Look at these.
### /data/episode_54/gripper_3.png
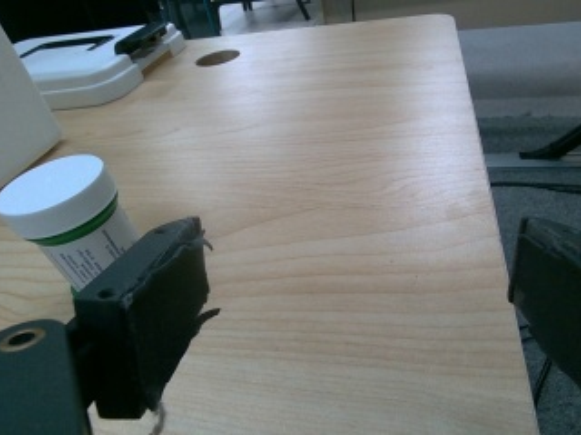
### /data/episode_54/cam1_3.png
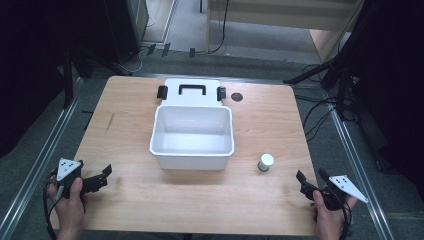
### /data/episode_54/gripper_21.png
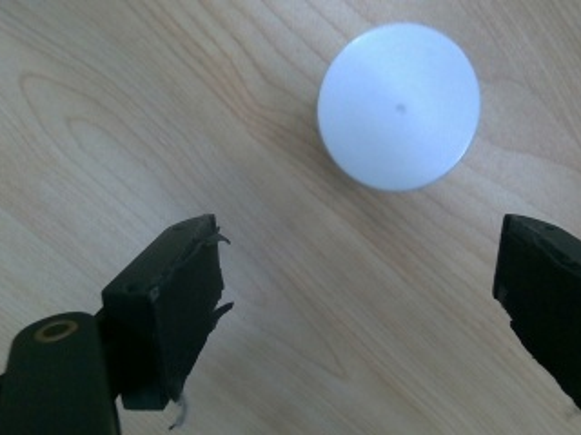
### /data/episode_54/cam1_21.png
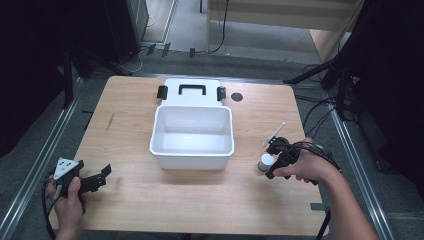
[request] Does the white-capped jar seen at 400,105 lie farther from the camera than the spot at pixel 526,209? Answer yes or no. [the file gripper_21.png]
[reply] no
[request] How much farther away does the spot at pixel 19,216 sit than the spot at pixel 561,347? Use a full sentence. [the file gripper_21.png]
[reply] The spot at pixel 19,216 is more remote from the camera than the spot at pixel 561,347 by 9.6 centimetres.
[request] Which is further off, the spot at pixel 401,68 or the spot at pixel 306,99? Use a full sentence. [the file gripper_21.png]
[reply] From the camera's viewpoint, the farther of the spot at pixel 401,68 and the spot at pixel 306,99 is the spot at pixel 306,99.
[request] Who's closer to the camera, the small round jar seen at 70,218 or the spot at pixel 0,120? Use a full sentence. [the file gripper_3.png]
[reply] The small round jar seen at 70,218 and the spot at pixel 0,120 differ in depth, and the closer of them is the small round jar seen at 70,218.
